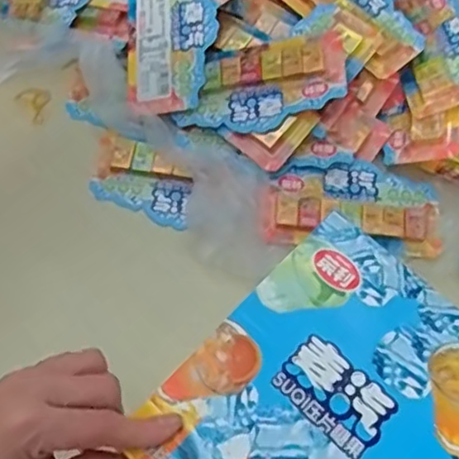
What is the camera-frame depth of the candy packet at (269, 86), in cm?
51.9
